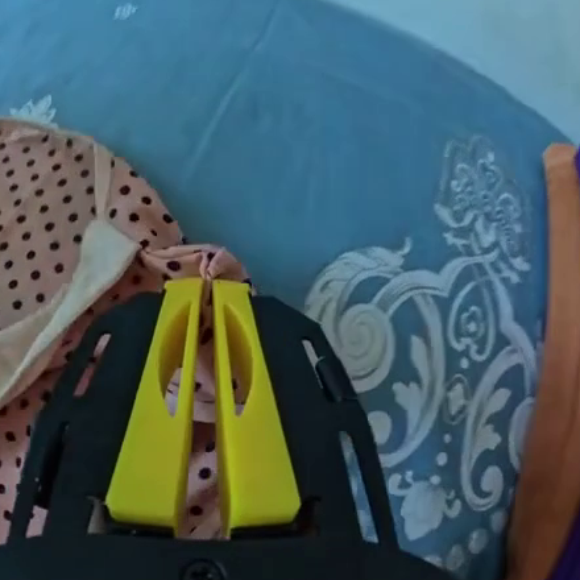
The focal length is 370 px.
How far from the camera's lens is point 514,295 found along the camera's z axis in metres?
0.33

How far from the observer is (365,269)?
0.30 m

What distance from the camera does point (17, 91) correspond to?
282 millimetres

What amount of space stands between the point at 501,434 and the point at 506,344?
0.254 ft

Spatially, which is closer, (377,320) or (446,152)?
(377,320)

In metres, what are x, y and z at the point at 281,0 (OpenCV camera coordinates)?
(0.008, -0.359, 0.385)

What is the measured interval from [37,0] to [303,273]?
1.668 ft

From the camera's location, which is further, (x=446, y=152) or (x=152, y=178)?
(x=446, y=152)

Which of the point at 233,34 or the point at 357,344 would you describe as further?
the point at 233,34

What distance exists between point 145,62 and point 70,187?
0.538 ft

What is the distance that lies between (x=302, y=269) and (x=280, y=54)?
241mm

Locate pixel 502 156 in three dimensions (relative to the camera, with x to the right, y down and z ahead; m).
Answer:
(0.250, -0.149, 0.382)

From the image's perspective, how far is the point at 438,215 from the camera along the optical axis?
0.33 meters

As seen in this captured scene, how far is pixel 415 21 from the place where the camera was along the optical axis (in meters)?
0.41

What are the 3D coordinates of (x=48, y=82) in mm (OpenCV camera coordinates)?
(-239, -222, 292)

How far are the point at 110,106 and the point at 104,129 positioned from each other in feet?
0.10

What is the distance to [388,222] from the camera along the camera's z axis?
315 millimetres

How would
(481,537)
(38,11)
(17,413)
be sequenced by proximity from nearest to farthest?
(17,413) < (481,537) < (38,11)

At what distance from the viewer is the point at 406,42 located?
409 mm

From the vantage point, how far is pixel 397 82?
0.38 metres

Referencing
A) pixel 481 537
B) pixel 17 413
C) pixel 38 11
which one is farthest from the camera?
pixel 38 11

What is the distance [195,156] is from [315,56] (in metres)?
0.19

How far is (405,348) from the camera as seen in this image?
28.4cm
